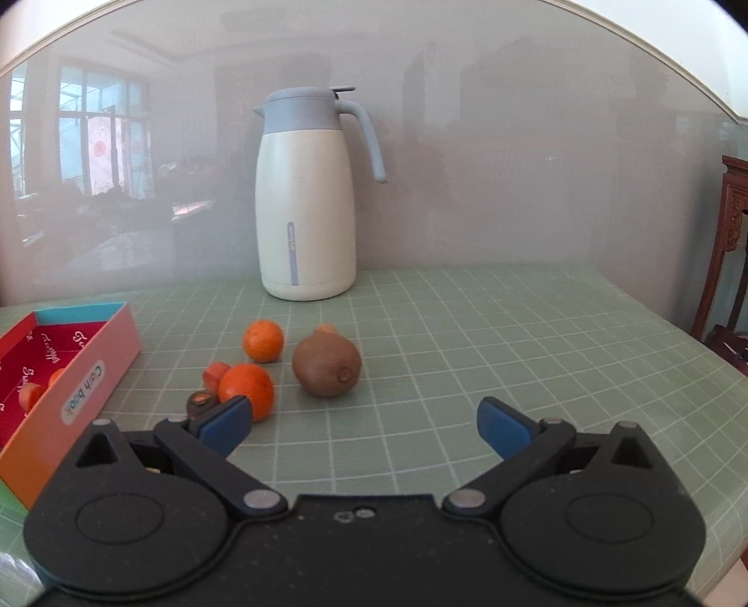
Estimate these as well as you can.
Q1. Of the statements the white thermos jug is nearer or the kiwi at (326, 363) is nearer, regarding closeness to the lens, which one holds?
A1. The kiwi is nearer.

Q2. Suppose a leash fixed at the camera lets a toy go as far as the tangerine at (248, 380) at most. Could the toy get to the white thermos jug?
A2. No.

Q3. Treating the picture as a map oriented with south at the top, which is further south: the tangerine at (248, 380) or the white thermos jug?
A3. The white thermos jug.

